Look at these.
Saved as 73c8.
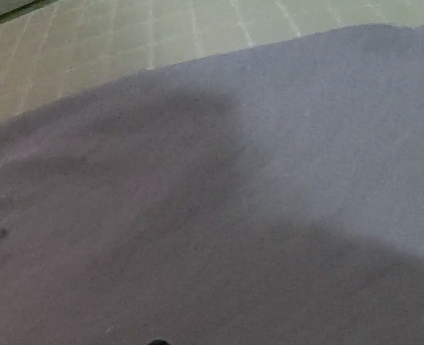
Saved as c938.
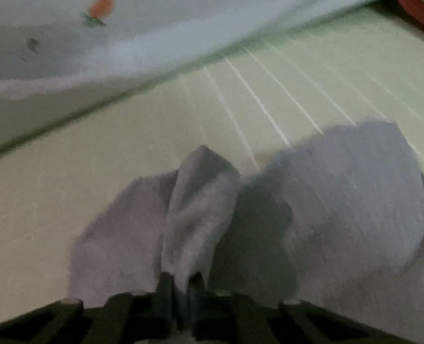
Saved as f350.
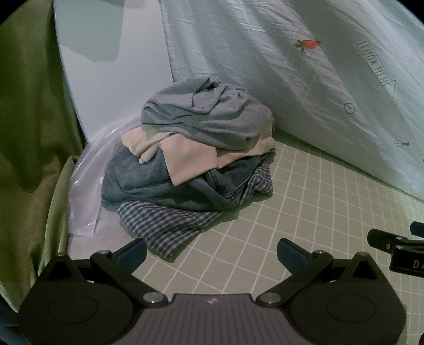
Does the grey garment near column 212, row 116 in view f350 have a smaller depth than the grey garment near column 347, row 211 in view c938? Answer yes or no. no
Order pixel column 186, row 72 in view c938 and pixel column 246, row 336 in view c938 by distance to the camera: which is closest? pixel column 246, row 336 in view c938
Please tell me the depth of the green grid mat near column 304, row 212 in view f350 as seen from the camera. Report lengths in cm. 35.0 cm
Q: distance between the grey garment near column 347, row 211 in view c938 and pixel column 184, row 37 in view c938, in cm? 36.2 cm
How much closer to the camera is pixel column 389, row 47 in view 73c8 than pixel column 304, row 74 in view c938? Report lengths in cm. 13.2 cm
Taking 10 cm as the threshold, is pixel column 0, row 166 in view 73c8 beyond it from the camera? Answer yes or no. yes
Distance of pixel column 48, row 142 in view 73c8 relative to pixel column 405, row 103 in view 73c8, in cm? 22.7 cm
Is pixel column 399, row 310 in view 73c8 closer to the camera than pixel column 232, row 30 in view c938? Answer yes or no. yes
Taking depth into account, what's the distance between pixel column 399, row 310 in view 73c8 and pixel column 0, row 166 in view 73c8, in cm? 25.5 cm
